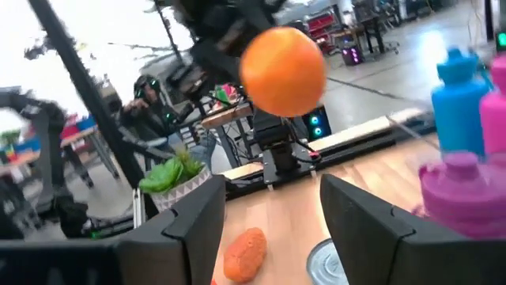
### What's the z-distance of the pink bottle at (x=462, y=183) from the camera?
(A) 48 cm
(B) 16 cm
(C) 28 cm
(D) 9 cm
B

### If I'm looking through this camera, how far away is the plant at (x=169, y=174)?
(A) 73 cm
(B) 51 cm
B

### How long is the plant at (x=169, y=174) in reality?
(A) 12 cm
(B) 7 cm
A

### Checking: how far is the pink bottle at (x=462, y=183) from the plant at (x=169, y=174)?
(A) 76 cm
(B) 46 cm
B

